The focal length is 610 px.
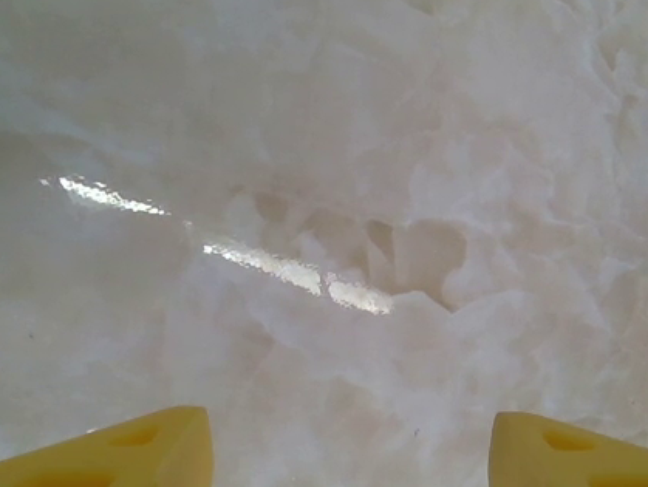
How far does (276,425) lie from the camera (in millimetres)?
177

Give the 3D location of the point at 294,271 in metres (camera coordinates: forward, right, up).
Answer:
(0.171, -0.008, -0.008)

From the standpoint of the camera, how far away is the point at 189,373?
162mm

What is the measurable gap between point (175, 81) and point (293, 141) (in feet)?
0.113

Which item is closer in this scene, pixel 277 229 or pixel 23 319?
pixel 23 319

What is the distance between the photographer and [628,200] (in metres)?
0.234

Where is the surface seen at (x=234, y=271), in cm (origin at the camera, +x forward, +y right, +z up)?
(16.3, -2.4, -0.7)

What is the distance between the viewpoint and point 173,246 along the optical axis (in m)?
0.155

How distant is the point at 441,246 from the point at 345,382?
0.052 meters

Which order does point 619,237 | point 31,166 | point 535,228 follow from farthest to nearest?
point 619,237, point 535,228, point 31,166

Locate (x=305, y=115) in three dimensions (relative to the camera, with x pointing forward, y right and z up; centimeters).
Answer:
(16.5, -0.5, 3.5)

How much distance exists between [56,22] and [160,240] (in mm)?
55

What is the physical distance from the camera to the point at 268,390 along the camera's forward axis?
17.4cm

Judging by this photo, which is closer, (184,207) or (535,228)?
(184,207)

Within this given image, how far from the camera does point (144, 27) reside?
0.143m

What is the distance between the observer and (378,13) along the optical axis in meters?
0.170

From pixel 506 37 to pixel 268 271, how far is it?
0.354 ft

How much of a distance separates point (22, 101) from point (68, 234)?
3.1 cm

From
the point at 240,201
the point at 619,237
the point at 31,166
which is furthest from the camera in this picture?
the point at 619,237

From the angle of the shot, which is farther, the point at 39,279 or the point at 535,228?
the point at 535,228

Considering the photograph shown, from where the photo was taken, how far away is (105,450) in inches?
3.01

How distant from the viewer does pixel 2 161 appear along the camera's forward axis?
134mm

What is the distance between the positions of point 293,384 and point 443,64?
4.15 inches
